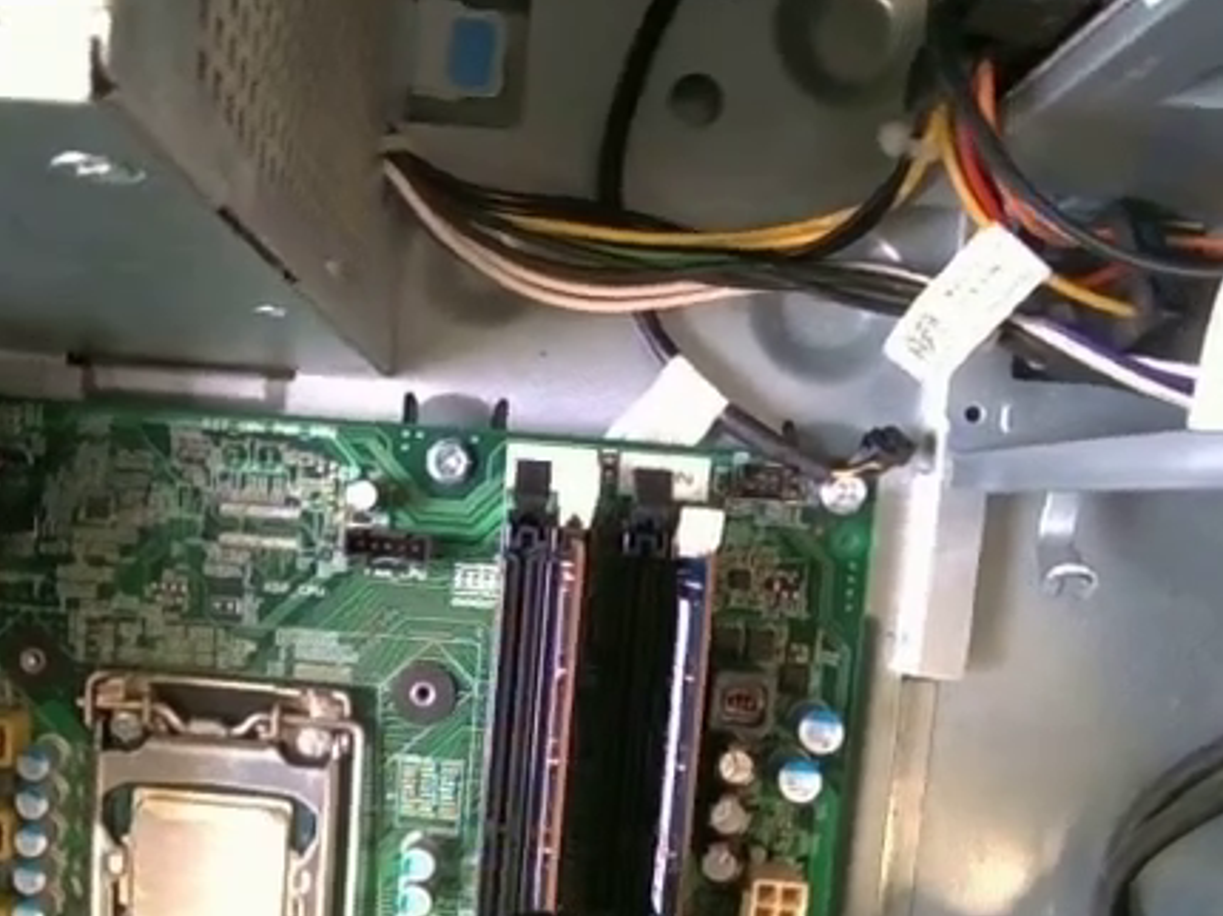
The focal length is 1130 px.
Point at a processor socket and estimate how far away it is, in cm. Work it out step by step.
Location: (228, 837)
Edge pixels: (95, 852), (362, 847)
Apparent span = √((362 − 95)² + (852 − 847)²) = 267 px
Physical span ≈ 5.1 cm
Depth = focal length × physical span ÷ apparent span = 1130 × 5.1 ÷ 267 = 21.6 cm
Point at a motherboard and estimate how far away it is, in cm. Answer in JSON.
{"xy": [52, 752], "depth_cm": 21.3}
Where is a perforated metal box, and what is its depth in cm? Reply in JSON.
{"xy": [32, 129], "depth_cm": 7.1}
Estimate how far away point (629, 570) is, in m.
0.20
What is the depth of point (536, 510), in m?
0.19
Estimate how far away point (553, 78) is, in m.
0.21
